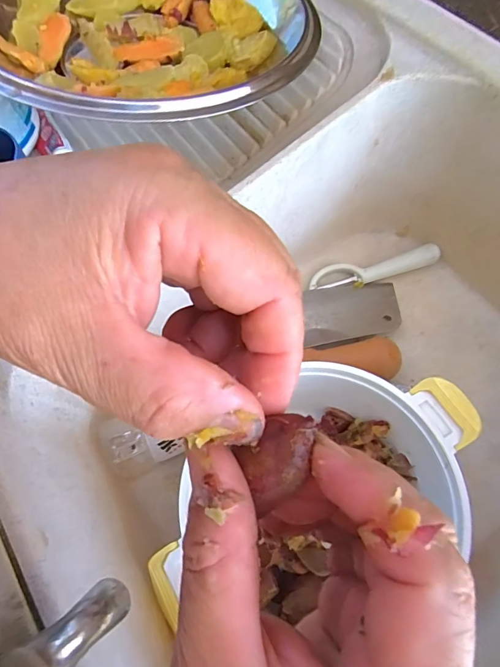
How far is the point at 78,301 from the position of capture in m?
0.097

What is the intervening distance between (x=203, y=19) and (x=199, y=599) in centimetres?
52.7

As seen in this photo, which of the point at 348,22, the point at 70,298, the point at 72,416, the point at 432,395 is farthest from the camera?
the point at 348,22

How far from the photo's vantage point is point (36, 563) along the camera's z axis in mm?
222

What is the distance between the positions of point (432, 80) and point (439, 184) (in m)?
0.119

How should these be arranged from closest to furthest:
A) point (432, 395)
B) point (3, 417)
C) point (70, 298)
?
point (70, 298)
point (3, 417)
point (432, 395)

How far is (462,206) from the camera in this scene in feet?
1.531

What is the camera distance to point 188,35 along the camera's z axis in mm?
451

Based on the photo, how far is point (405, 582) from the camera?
0.294 feet

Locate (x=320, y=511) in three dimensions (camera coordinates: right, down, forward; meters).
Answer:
(0.022, 0.056, 0.133)

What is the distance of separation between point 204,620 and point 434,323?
0.455 m

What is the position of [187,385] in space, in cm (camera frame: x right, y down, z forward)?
(-1.5, 1.2, 9.9)

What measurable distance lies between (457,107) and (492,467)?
345 millimetres

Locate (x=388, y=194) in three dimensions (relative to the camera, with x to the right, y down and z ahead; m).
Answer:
(0.159, -0.160, 0.486)

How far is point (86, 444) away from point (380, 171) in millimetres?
407

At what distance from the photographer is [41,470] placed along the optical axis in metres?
0.285

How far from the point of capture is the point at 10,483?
0.242 m

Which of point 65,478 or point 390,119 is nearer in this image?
point 65,478

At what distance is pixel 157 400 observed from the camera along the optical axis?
0.098 meters

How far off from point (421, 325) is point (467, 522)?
23.6cm

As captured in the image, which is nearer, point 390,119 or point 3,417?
point 3,417

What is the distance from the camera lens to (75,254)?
0.096 metres

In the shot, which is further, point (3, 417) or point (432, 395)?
point (432, 395)
